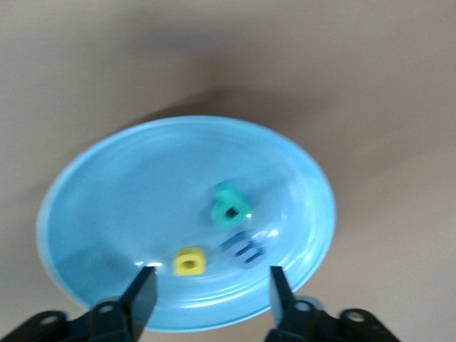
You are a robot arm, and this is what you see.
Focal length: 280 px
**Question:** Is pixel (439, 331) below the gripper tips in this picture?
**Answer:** yes

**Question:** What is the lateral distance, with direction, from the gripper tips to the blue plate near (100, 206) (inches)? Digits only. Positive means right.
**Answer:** -3.0

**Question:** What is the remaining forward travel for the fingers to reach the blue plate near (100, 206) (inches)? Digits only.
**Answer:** 0.9

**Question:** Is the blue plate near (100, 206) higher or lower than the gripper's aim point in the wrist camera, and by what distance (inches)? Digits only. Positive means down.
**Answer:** -1.5

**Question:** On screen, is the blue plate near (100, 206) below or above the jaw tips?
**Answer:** above

